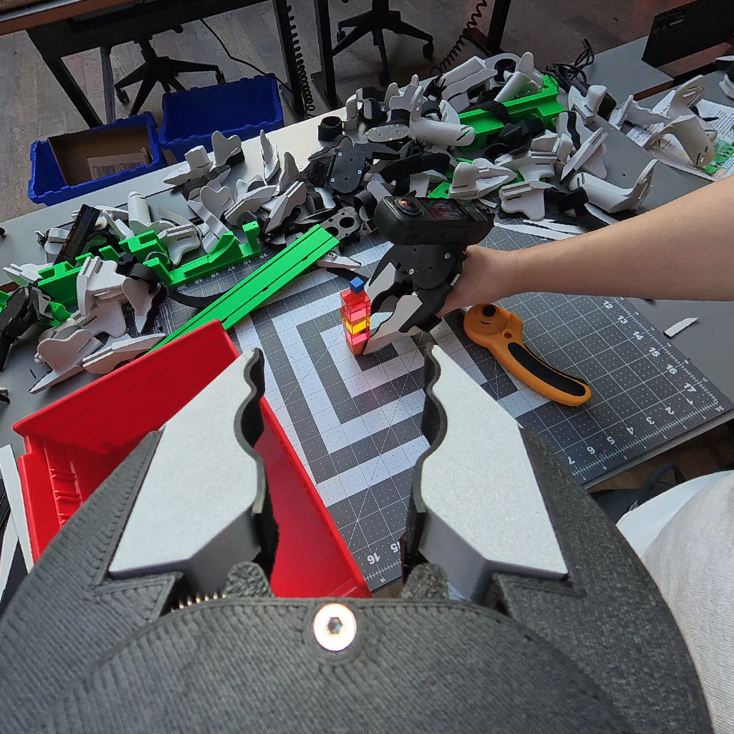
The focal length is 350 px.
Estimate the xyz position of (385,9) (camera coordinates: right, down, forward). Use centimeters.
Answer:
(8.6, -199.3, 208.1)

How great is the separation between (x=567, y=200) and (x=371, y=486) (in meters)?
0.483

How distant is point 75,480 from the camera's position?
33.0cm

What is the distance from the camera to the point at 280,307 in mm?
487

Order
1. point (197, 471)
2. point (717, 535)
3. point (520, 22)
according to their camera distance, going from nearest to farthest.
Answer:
point (197, 471) → point (717, 535) → point (520, 22)

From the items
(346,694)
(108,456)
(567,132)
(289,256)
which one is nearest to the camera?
(346,694)

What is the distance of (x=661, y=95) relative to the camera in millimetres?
753

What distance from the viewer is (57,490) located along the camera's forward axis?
302 millimetres

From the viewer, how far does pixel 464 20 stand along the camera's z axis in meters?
2.496

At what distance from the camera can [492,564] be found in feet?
0.202

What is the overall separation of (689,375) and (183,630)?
54.4 centimetres

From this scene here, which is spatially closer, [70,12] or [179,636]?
[179,636]

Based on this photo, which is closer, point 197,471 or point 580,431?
point 197,471

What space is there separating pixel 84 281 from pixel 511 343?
543 millimetres

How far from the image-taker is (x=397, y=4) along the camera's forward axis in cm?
262.7

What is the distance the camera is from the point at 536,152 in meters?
0.574

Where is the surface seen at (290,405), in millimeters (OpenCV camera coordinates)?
(-95, 47, 420)

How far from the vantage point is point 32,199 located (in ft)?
4.365

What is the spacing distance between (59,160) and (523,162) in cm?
189.3

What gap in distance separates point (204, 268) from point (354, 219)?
230mm

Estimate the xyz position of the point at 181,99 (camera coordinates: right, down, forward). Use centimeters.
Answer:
(-86.8, -123.2, 163.5)

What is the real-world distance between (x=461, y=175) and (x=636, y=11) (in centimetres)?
314.9

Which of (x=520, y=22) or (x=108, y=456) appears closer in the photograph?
(x=108, y=456)
